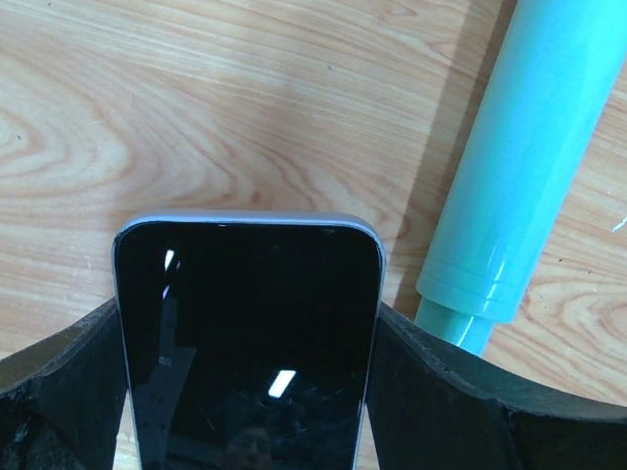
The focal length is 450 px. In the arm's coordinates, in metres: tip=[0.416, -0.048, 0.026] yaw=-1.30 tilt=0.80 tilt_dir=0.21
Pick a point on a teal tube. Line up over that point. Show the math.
Teal tube: pixel (568, 40)
Where the gripper would land: (248, 304)
Gap right in the image ≈ 0.089 m
Gap up in the image ≈ 0.080 m
Image right, in the arm's axes = (cos(yaw), sin(yaw)) = (cos(-1.30), sin(-1.30)) = (0.267, -0.964)
Image up, in the arm's axes = (-sin(yaw), cos(yaw)) = (0.964, 0.267)
Move = gap right × image right + gap up × image up = 0.089 × (0.267, -0.964) + 0.080 × (0.964, 0.267) = (0.101, -0.064) m
New position = tip + move = (0.416, -0.048) + (0.101, -0.064) = (0.517, -0.112) m
Distance to move = √(0.101² + (-0.064)²) = 0.120 m
Lined up to begin with (within 0.02 m)? 0.120 ≥ 0.02, so no
